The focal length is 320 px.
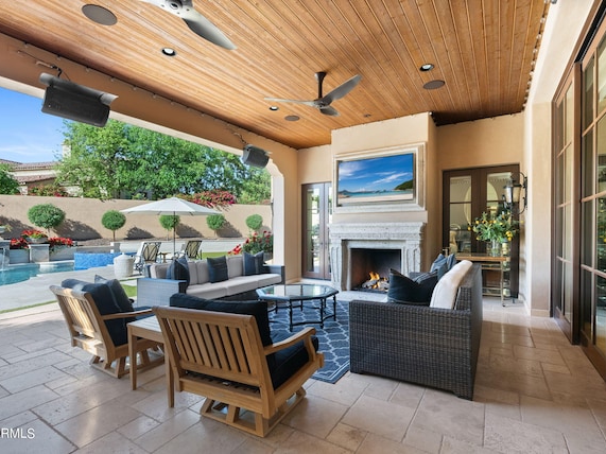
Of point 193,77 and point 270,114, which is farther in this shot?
point 270,114

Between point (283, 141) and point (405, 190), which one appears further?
point (283, 141)

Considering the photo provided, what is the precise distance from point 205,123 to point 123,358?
3737mm

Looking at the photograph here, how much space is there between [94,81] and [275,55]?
2140 millimetres

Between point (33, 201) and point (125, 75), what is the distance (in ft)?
37.1

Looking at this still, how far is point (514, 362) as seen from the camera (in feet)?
9.45

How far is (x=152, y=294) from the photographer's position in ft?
12.8

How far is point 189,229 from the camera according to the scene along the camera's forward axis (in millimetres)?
15222

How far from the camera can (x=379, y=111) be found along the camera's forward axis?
5.12 metres

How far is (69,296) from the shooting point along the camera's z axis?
8.27ft

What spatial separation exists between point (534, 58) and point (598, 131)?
4.65 ft

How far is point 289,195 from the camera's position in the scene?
711 cm

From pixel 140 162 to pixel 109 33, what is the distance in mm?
13715

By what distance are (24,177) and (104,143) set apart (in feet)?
19.7

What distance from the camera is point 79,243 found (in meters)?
12.3

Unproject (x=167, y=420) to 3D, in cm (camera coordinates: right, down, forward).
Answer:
(-85, 121, 199)

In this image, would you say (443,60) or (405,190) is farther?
(405,190)

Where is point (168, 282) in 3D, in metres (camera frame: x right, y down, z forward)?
(-1.59, 0.66, 3.76)

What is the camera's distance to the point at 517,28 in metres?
2.97

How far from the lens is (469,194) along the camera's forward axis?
18.9 feet

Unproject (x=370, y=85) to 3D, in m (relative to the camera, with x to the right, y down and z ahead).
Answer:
(0.88, -1.84, 4.17)

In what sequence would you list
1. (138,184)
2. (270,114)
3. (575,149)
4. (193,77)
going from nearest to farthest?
(575,149), (193,77), (270,114), (138,184)

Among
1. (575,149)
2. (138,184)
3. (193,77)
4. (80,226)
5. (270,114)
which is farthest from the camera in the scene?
(138,184)
